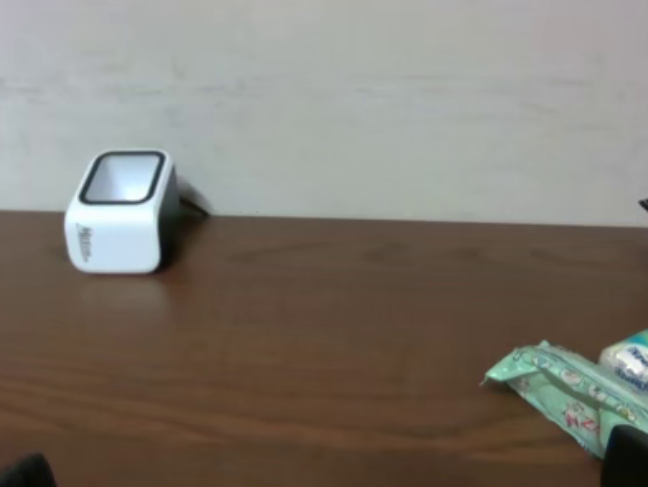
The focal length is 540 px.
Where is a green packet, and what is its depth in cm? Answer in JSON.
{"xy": [568, 387], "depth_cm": 30.7}
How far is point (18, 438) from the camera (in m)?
0.329
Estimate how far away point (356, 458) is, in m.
0.311
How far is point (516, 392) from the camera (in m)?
0.357
